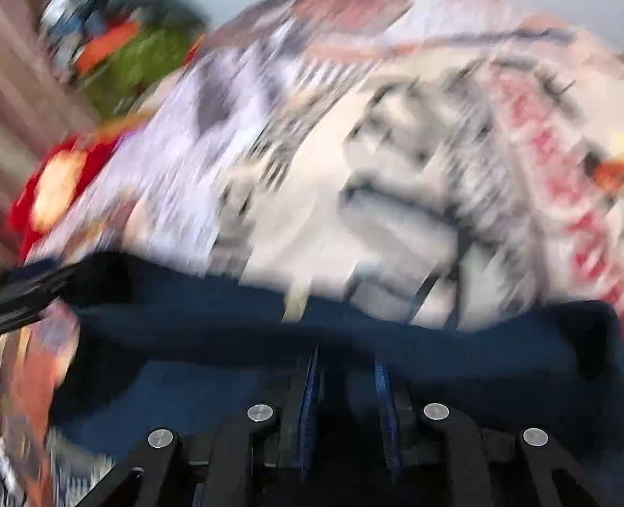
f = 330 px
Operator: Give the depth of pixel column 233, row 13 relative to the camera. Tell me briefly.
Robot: Depth: 46.5 in.
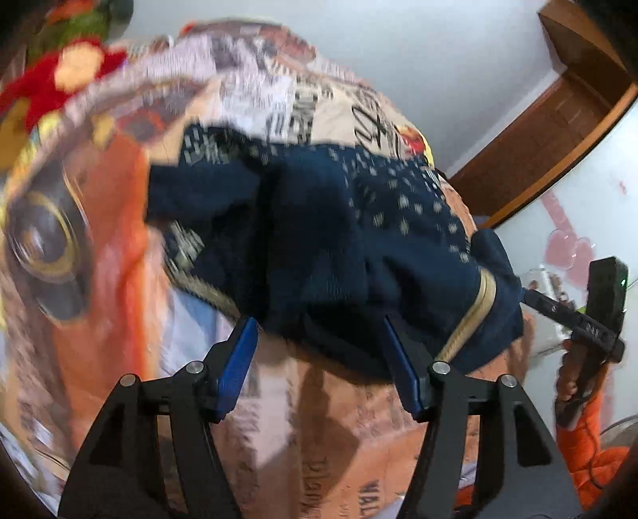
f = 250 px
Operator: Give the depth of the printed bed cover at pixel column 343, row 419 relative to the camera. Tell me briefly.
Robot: Depth: 5.5 in.
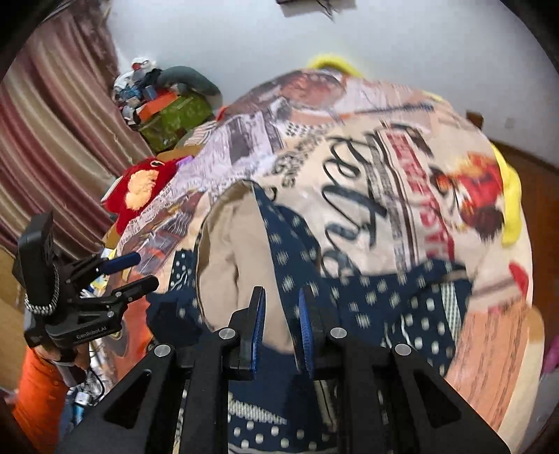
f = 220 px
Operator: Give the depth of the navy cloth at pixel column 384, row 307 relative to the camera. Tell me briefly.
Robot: Depth: 7.0 in.
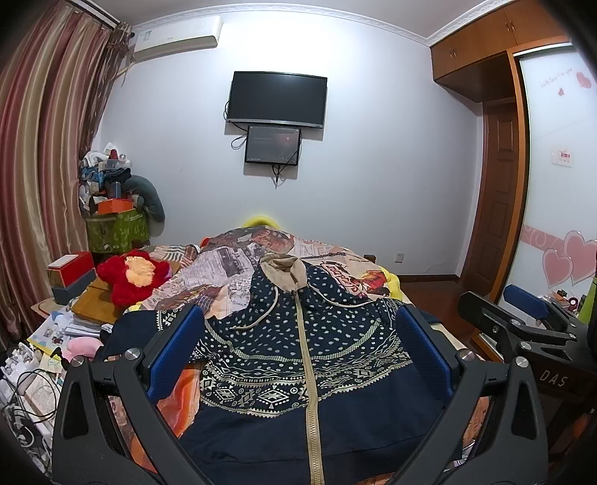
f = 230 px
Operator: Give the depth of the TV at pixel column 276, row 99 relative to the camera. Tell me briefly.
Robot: Depth: 58.0 in.
